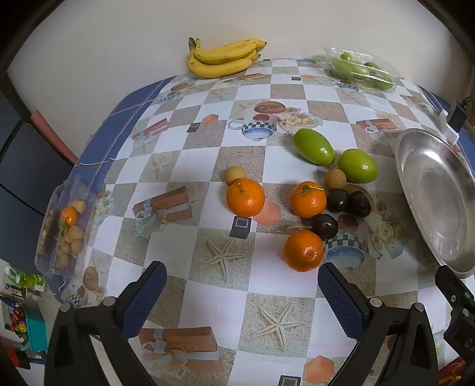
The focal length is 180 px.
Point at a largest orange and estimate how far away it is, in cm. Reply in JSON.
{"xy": [307, 197], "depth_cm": 16.2}
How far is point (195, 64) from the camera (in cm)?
35.6
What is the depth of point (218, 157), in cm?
24.6
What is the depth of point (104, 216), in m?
0.25
